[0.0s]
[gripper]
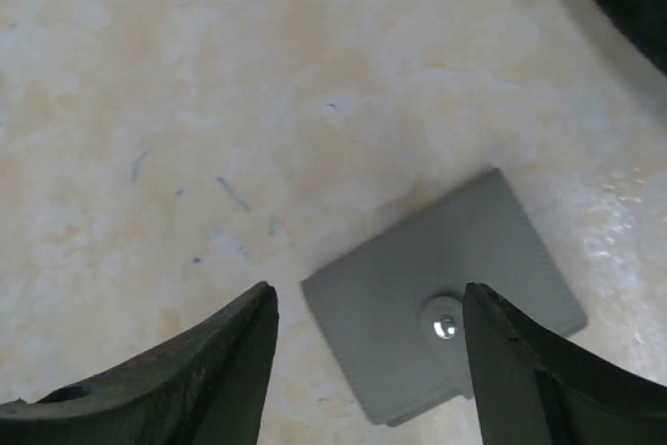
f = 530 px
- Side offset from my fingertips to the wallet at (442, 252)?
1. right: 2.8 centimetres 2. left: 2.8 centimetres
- 1.
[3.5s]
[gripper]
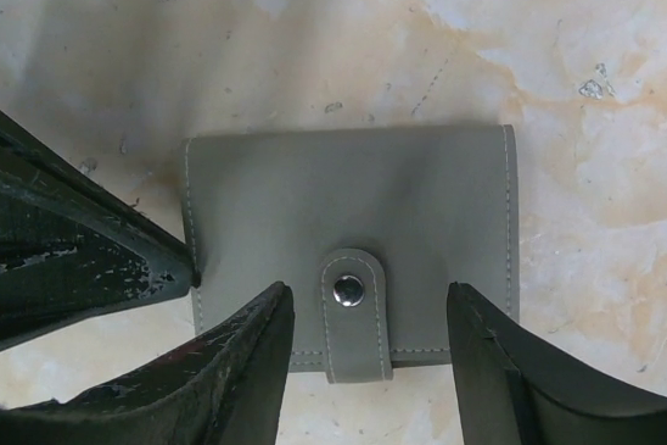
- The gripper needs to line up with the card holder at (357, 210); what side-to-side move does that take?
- Left: 0.5 centimetres.
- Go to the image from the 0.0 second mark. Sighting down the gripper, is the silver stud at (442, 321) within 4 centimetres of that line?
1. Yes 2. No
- 2.
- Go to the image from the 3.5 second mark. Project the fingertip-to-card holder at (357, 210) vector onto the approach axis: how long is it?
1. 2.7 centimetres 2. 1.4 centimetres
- 1.
